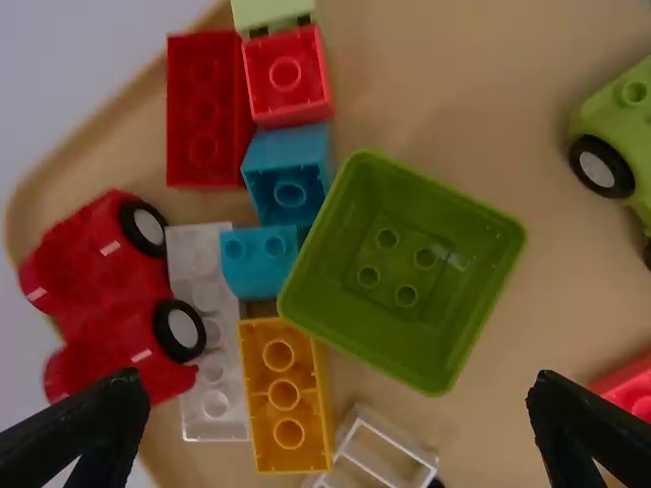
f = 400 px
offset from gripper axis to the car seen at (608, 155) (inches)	3.9 right; 1.6 up
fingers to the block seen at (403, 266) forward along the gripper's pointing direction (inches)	2.7
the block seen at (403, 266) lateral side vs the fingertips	right
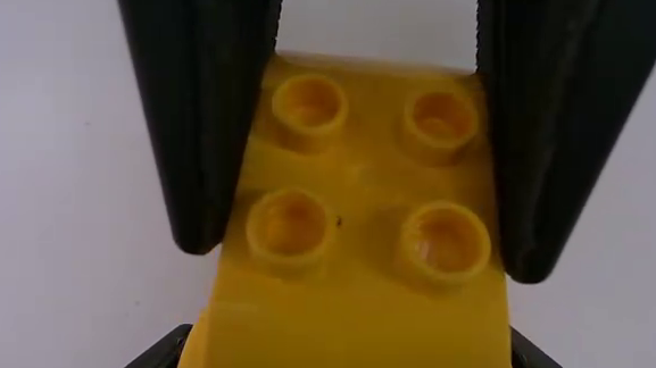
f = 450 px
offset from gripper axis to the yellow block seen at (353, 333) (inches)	0.1 right; 1.4 up
